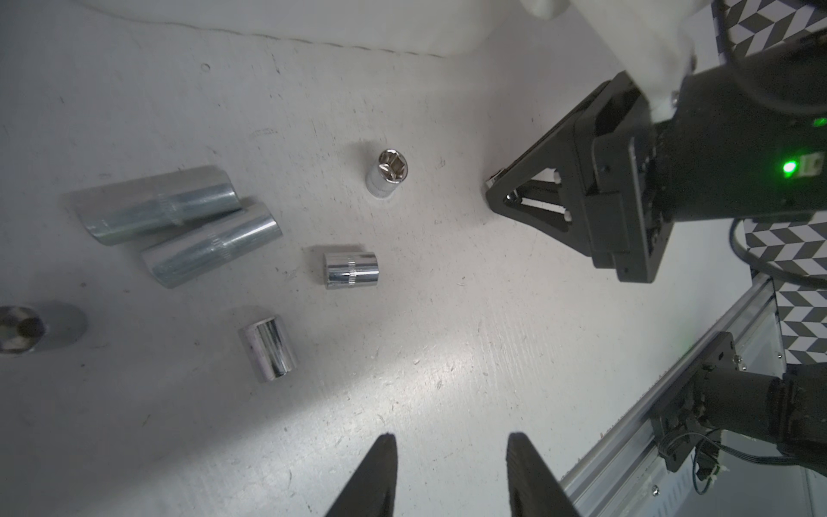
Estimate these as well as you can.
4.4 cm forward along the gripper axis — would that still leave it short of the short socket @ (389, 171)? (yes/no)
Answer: Yes.
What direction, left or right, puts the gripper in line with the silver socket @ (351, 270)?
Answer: Left.
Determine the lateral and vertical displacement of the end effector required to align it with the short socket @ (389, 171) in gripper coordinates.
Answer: Left 2.2 cm / up 6.4 cm.
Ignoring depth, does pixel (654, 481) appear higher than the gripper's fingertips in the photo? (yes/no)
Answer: No.
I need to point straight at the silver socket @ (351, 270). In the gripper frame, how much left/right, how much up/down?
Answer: Left 4.0 cm / up 2.3 cm.
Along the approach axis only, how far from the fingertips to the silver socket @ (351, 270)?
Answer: 6.8 cm.
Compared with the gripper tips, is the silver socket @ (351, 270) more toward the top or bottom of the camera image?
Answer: Top.
